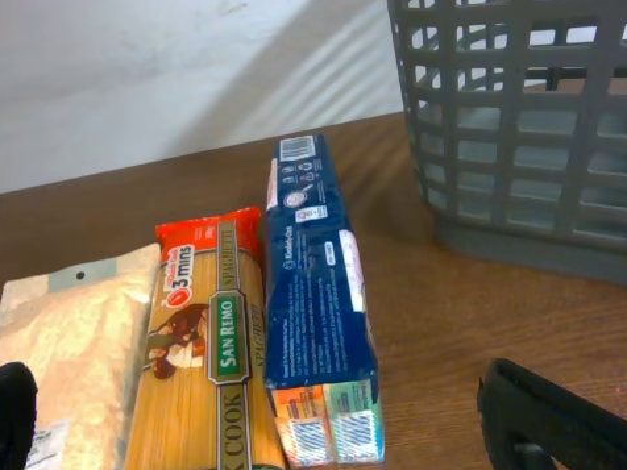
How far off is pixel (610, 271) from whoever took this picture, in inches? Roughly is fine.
12 inches
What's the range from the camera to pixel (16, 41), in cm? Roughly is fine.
50 centimeters
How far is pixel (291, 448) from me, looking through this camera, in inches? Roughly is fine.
9 inches
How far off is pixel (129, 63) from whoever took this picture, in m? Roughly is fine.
0.53 meters
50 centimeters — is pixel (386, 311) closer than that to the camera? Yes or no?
yes
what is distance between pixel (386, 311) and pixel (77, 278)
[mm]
275 millimeters
